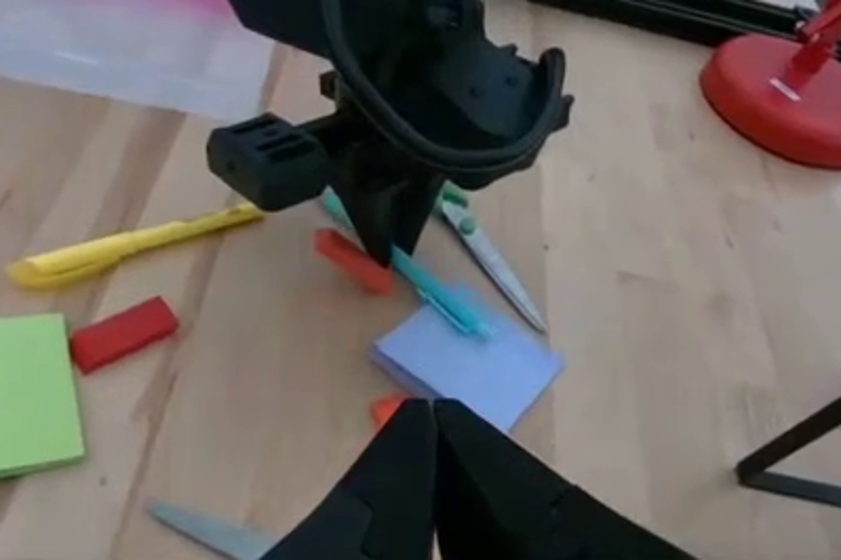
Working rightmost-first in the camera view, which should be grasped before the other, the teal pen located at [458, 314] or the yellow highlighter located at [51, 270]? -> the teal pen
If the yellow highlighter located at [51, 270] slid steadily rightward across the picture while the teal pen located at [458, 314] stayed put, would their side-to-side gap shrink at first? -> yes
